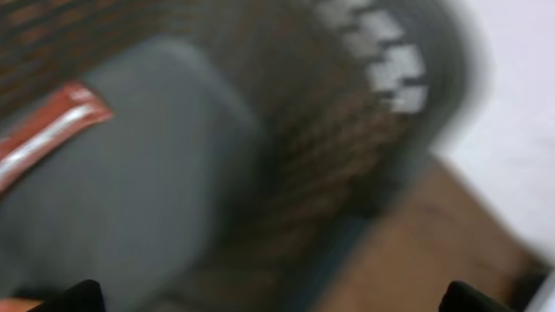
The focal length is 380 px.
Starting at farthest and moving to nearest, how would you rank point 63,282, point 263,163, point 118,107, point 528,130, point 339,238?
point 528,130 > point 263,163 > point 118,107 > point 63,282 > point 339,238

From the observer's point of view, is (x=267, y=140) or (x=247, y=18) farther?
(x=267, y=140)

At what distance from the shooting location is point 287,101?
418 millimetres

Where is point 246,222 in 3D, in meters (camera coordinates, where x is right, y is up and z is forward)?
(-0.034, -0.072, 0.405)

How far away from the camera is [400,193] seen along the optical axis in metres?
0.211

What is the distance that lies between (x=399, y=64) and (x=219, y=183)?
0.736 ft

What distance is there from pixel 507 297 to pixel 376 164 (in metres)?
0.463

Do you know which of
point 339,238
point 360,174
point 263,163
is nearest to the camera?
point 339,238

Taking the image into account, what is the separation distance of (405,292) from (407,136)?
0.337 metres

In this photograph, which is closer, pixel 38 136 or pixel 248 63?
pixel 38 136

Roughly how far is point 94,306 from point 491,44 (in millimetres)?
509

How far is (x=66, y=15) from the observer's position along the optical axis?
0.325 meters

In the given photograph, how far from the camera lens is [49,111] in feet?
1.203

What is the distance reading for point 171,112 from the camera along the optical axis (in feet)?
1.409

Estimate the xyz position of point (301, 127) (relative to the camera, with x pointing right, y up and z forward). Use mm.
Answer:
(27, 31, 420)

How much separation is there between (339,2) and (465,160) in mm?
388

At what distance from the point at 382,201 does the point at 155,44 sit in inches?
13.76

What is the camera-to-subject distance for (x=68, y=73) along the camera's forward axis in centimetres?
38.0

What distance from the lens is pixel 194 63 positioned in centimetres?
45.7

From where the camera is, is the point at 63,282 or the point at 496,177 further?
the point at 496,177

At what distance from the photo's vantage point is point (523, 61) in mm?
452

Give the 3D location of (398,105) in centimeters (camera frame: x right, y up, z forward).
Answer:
(9.6, 4.0, 30.4)

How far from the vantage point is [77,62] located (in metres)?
0.378
